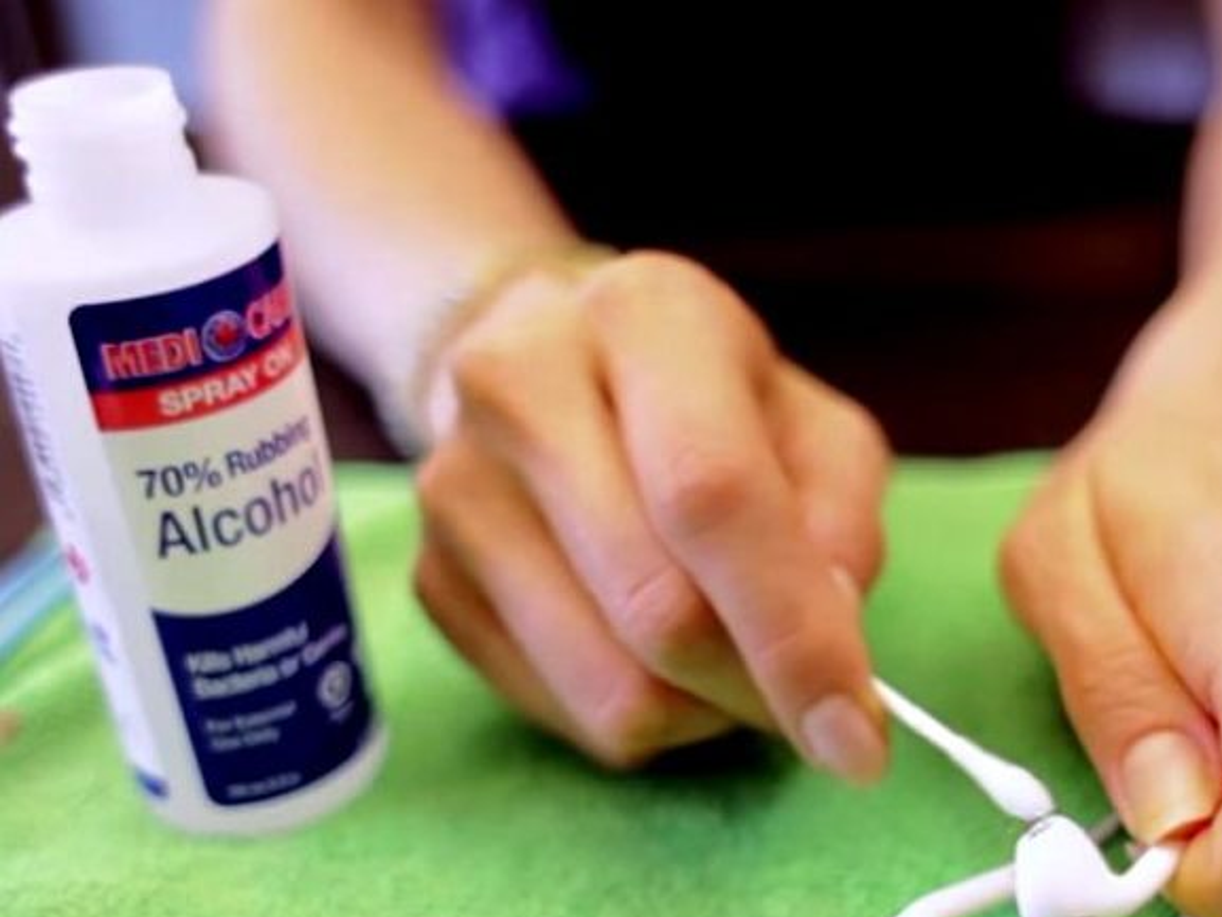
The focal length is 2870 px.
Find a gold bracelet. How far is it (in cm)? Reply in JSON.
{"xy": [469, 314], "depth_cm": 59.6}
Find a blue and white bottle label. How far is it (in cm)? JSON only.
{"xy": [231, 524], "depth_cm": 49.1}
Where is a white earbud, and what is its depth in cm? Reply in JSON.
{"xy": [1081, 882], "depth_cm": 45.2}
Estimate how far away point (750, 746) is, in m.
0.542
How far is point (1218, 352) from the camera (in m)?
0.586
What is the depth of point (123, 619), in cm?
49.8
